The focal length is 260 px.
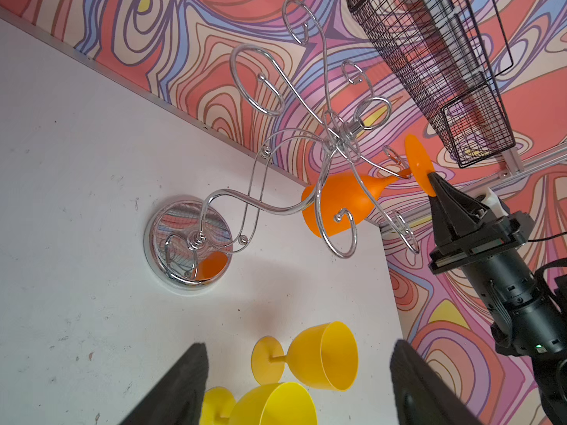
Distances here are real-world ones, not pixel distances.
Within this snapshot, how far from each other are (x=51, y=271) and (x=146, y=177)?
0.182 m

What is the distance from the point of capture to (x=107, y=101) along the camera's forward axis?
18.17 inches

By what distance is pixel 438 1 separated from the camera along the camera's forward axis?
38.9 centimetres

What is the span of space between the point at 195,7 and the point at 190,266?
1.293 feet

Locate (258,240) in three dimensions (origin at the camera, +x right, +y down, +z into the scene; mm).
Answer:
(-51, 57, 566)

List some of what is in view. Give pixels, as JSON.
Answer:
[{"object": "chrome wine glass rack", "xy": [189, 240]}, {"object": "orange wine glass", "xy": [344, 200]}]

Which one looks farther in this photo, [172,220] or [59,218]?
[172,220]

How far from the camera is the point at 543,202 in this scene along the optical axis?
27.00 inches

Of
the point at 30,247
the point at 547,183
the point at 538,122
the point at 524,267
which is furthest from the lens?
the point at 547,183

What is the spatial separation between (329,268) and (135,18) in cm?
62.6

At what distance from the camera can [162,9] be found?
0.431m

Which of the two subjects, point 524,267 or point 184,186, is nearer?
point 524,267

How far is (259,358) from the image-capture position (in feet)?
1.512

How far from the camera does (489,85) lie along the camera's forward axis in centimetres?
49.3

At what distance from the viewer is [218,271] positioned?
1.497 ft

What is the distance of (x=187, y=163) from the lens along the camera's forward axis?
0.522 metres

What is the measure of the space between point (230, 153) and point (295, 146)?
175 mm

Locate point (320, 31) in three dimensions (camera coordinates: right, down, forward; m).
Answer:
(0.066, -0.303, 0.460)
